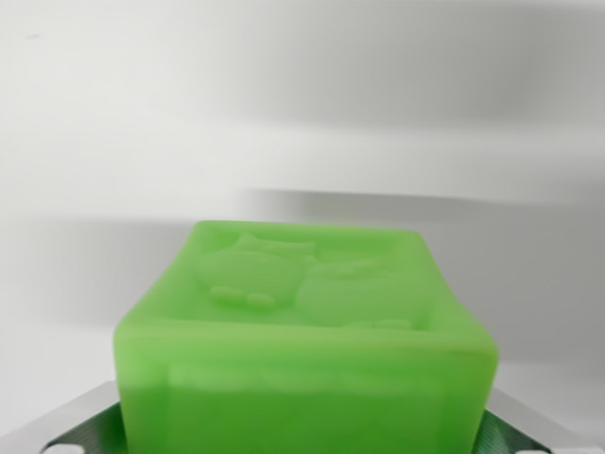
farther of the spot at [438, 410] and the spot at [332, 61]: the spot at [332, 61]
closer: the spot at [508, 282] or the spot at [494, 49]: the spot at [494, 49]
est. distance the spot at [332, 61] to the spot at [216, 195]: 52 millimetres
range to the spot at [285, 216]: 147 millimetres
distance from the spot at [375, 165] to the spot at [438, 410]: 81 millimetres
